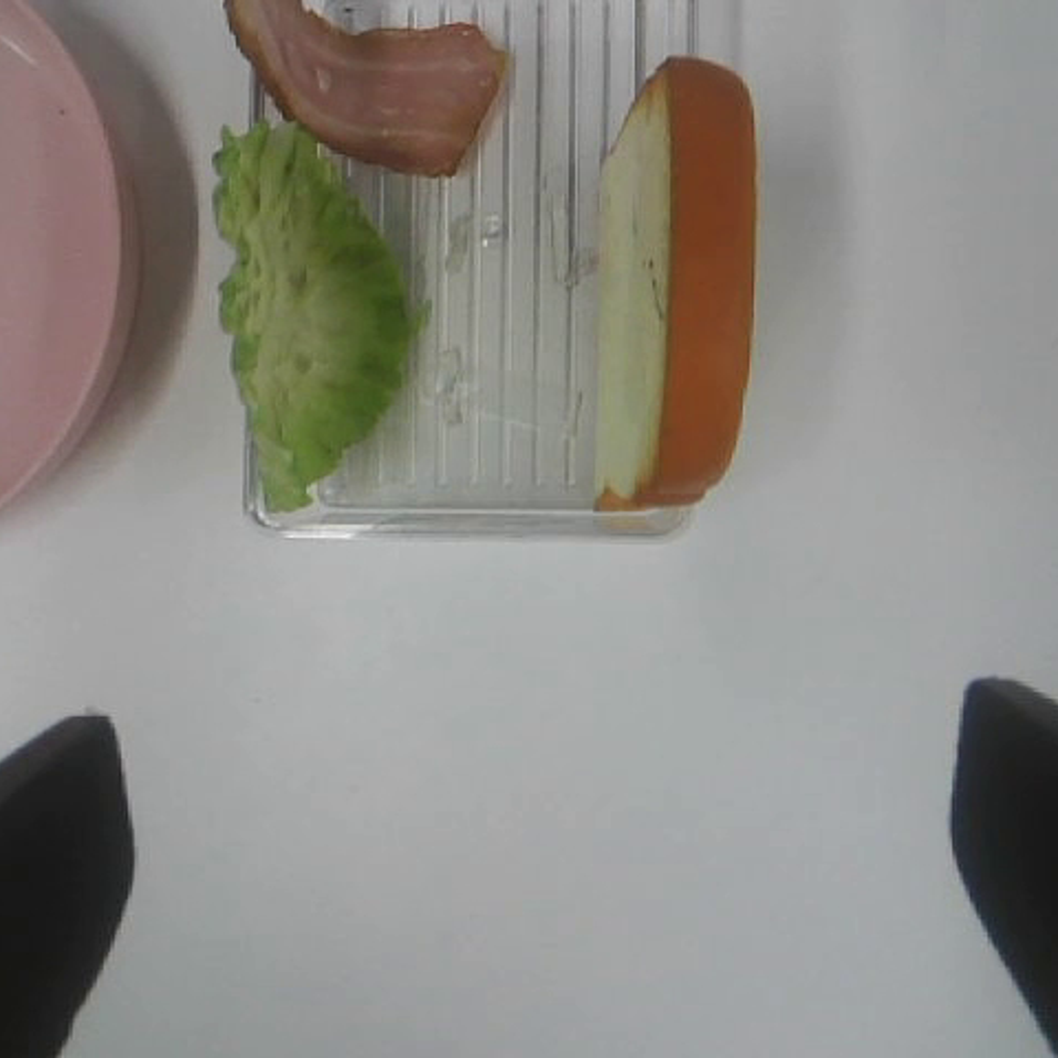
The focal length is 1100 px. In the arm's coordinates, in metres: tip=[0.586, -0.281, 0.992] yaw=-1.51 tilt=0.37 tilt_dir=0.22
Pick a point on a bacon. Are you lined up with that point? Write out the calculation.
Bacon: at (393, 98)
Going straight down, the gripper lands at: (552, 587)
Error right in the image ≈ -0.053 m
Error up in the image ≈ 0.161 m
Image right, in the arm's axes = (cos(yaw), sin(yaw)) = (cos(-1.51), sin(-1.51)) = (0.061, -0.998)
Image up, in the arm's axes = (-sin(yaw), cos(yaw)) = (0.998, 0.061)
Move = error right · image right + error up · image up = -0.053 · (0.061, -0.998) + 0.161 · (0.998, 0.061) = (0.157, 0.063) m
Target = tip + move = (0.586, -0.281) + (0.157, 0.063) = (0.743, -0.218) m
Distance to move = √(0.157² + 0.063²) = 0.169 m
Lined up (within 0.02 m)? 0.169 ≥ 0.02, so no
